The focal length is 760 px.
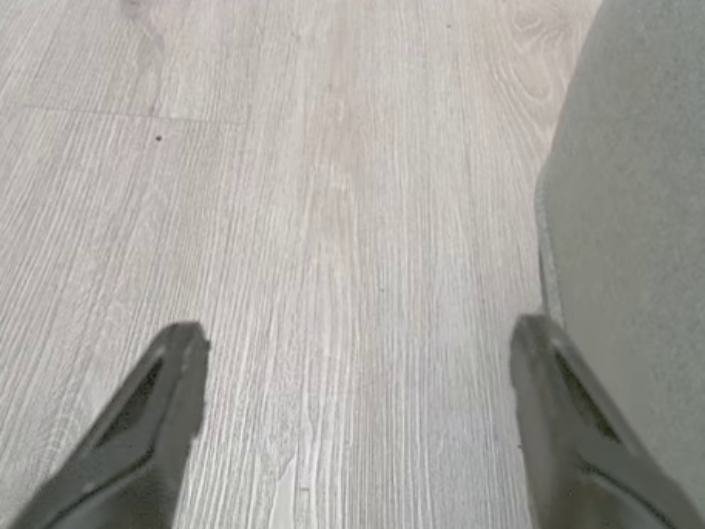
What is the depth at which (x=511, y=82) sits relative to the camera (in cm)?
69.4

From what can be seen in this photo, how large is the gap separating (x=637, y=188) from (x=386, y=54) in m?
0.450

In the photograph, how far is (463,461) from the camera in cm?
45.7

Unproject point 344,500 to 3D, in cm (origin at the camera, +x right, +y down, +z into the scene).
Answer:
(-0.4, 13.2, 43.7)

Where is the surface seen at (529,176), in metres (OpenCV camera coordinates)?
(0.142, -0.070, 0.615)

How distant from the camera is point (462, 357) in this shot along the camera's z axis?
0.502 metres

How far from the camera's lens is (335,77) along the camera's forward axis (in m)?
0.680

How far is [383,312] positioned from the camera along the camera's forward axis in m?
0.521

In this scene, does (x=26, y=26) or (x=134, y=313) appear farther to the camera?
(x=26, y=26)

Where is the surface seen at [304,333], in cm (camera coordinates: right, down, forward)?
(-3.1, 4.5, 50.5)

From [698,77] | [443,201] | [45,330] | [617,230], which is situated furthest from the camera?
[443,201]

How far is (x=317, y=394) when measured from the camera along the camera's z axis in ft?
1.570

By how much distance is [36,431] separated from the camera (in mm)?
449

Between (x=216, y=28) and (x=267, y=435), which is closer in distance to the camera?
(x=267, y=435)

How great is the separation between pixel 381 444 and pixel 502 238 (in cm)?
19.2

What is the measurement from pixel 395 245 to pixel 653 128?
285 mm

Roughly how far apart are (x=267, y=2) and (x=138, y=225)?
0.312 metres

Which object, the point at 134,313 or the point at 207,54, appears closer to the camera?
the point at 134,313

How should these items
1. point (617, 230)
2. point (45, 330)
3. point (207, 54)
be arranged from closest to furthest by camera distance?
point (617, 230) → point (45, 330) → point (207, 54)

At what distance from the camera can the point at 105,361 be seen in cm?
48.3

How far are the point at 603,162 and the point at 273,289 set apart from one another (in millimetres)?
261

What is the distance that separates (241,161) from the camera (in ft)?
1.974

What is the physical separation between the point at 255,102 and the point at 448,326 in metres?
0.267
